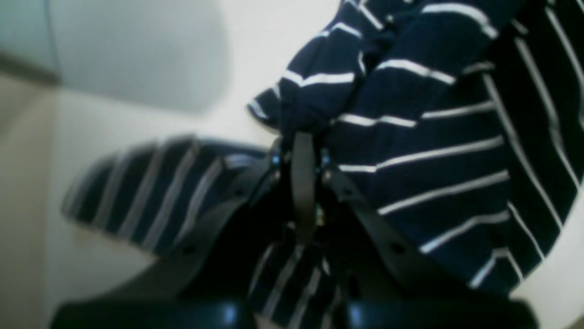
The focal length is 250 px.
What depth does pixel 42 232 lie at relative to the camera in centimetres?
25.8

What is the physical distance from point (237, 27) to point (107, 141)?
0.566 ft

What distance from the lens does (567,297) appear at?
8.77 inches

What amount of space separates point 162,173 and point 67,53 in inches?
6.76

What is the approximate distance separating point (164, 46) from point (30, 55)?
124mm

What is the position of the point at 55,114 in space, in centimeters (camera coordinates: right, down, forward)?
(-25.0, -5.4, 25.3)

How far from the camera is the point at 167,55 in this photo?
0.785 ft

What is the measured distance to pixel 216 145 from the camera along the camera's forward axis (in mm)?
221

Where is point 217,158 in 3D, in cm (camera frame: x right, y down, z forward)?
(-6.9, -0.7, 21.4)

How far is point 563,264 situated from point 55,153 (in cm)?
50.9

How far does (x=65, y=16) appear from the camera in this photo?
0.812ft

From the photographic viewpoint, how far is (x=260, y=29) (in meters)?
0.230

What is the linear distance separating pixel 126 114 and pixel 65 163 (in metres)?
0.085

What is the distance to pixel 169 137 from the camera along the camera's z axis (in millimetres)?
240

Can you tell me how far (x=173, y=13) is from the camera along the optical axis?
237 mm

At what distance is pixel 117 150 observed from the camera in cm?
24.7

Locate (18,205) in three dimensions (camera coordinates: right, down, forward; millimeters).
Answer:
(-300, 42, 260)

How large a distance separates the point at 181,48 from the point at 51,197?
20.8 centimetres
